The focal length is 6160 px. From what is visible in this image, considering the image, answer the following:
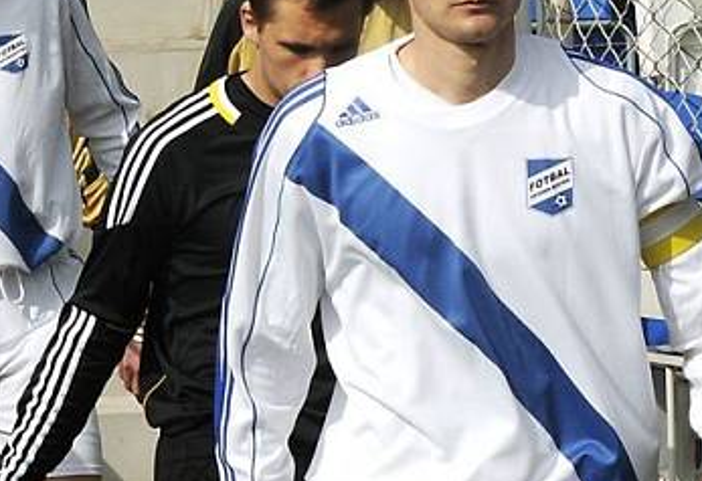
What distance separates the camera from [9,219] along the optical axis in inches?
599

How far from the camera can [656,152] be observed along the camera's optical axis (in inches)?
404

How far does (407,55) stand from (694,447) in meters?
4.02

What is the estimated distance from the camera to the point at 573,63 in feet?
34.0

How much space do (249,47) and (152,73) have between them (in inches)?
332

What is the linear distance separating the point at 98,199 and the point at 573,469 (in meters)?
6.91

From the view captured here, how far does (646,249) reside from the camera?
1040 centimetres

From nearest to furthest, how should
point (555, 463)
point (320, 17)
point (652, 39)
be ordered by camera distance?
point (555, 463) < point (320, 17) < point (652, 39)

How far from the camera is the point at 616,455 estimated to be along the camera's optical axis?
1003 centimetres

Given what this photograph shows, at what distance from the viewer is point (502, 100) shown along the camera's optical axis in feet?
33.2

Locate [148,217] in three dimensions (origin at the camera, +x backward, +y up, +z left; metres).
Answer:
(-12.39, 0.05, 0.41)

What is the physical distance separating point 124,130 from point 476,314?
5.75 meters

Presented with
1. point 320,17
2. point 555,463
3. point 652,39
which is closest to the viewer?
point 555,463

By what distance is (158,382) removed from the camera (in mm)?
13139

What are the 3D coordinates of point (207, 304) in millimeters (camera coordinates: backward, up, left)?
(-12505, -129, 291)

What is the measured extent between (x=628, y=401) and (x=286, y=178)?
2.22 ft

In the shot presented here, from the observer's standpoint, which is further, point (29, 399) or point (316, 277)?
point (29, 399)

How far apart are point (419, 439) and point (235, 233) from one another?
144 centimetres

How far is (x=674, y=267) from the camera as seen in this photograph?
1042cm

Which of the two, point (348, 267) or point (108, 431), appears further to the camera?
point (108, 431)

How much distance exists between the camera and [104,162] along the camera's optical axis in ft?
51.4

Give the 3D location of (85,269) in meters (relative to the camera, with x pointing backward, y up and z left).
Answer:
(-12.50, -0.06, 0.54)

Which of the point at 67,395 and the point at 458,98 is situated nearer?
the point at 458,98
